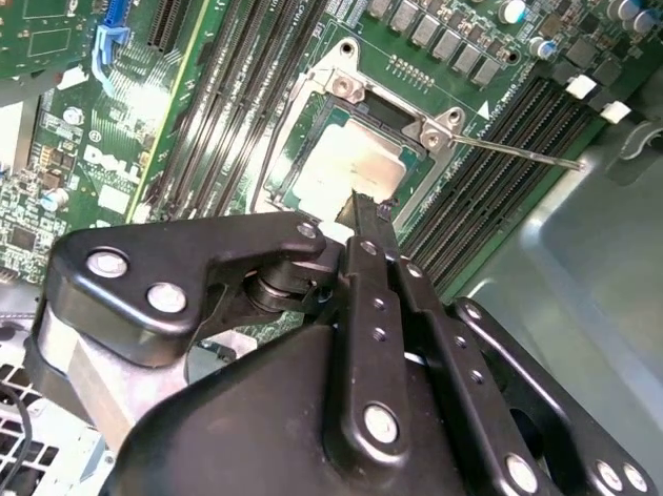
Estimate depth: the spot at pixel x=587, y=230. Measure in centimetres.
I'd estimate 18 centimetres.
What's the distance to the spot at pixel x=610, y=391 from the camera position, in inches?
Somewhere near 5 inches.
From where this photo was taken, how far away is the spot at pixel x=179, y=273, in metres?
It's roughly 0.08 metres from the lens.
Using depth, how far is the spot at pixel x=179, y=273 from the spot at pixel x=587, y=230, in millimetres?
Just about 175 millimetres.
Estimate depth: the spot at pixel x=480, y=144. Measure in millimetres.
165 millimetres from the camera.
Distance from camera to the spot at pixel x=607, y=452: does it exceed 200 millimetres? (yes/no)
No.
